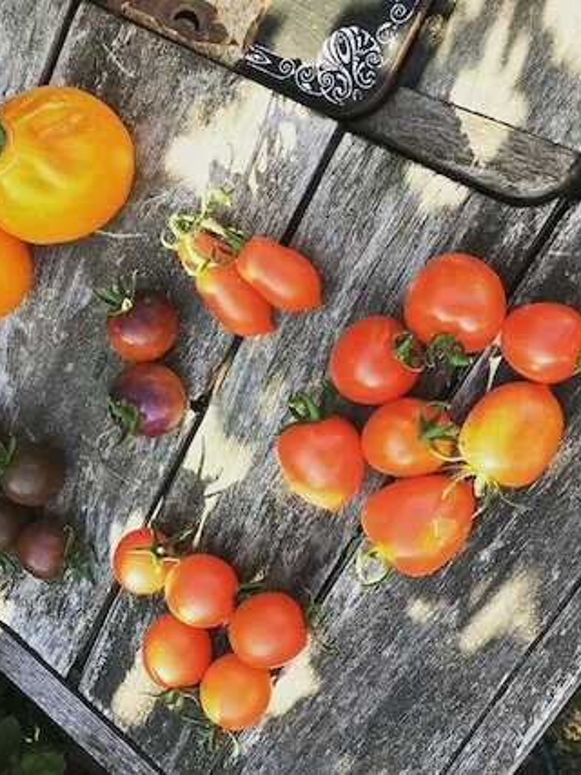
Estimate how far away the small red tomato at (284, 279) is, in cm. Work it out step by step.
Edge pixels: (244, 243), (318, 306)
True size ~ 4.0 cm
Size in pixels = sqrt((318 - 244)**2 + (306 - 243)**2) = 97 px
Focal length ~ 970 px
Distance from the camera = focal length * true size / size in pixels = 970 * 4.0 / 97 = 40.0 cm
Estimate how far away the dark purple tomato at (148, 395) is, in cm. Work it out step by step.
Edge pixels: (108, 400), (188, 400)
True size ~ 3.6 cm
Size in pixels = 188 - 108 = 80 px
Distance from the camera = focal length * true size / size in pixels = 970 * 3.6 / 80 = 43.6 cm
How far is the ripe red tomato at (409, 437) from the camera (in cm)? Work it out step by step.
Edge pixels: (360, 436), (455, 436)
True size ~ 3.8 cm
Size in pixels = 455 - 360 = 95 px
Distance from the camera = focal length * true size / size in pixels = 970 * 3.8 / 95 = 38.8 cm
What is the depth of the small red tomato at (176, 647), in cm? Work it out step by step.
Edge pixels: (168, 613), (168, 690)
True size ~ 3.4 cm
Size in pixels = 690 - 613 = 77 px
Distance from the camera = focal length * true size / size in pixels = 970 * 3.4 / 77 = 42.8 cm
